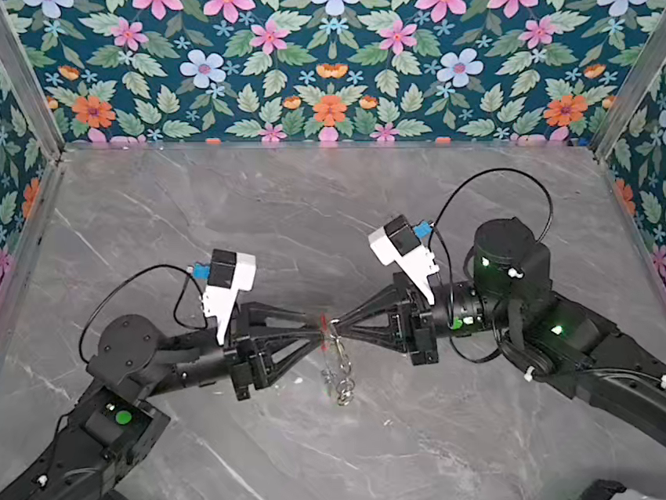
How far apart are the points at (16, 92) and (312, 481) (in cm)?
89.0
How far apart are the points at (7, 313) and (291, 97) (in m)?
0.665
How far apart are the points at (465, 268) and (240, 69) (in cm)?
67.6
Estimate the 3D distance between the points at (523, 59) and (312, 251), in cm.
55.5
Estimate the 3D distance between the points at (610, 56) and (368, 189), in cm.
52.6
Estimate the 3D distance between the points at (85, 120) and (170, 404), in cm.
63.9
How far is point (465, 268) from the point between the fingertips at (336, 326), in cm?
15.5
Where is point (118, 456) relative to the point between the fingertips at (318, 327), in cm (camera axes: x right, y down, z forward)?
-19.8, 11.1, -6.7
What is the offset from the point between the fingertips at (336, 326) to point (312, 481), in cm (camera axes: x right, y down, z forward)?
-2.3, 26.0, 17.8
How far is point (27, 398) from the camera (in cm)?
89.5
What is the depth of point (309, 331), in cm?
60.8
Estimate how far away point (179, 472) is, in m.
0.827
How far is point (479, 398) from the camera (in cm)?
89.3
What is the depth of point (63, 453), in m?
0.538
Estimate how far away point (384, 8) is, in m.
1.029
